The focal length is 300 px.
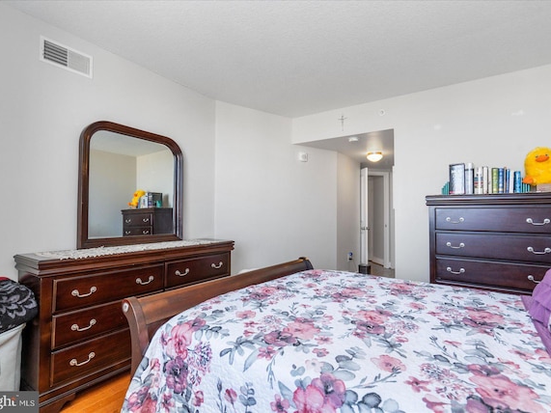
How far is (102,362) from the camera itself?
78.5 inches

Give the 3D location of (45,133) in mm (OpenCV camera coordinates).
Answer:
(-1583, -502, 2086)

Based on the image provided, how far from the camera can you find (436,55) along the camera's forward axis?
2439 mm

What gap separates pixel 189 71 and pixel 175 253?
166cm

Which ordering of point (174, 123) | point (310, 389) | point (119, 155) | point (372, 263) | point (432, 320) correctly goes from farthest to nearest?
point (372, 263), point (174, 123), point (119, 155), point (432, 320), point (310, 389)

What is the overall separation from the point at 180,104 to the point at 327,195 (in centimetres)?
243

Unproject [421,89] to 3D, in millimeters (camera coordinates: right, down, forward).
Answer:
(1540, -1238, 3121)

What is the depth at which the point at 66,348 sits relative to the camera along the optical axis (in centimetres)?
182

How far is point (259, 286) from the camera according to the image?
1711 millimetres

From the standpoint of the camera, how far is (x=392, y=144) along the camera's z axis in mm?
4038

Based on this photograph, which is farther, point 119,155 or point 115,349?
point 119,155

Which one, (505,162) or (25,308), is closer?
(25,308)

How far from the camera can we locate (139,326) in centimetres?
122

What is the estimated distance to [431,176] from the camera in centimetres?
312

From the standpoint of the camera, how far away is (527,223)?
2.12 m

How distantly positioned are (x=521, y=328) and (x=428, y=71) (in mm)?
2407

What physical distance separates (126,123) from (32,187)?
899mm

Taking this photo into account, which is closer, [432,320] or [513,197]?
[432,320]

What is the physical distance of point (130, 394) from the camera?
113 centimetres

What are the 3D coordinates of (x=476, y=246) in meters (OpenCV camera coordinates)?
(1.56, 0.31, 2.28)

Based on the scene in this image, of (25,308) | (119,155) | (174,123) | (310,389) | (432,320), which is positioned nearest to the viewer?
(310,389)

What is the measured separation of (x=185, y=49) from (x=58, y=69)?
2.99 feet

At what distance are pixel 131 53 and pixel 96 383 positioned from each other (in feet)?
8.09
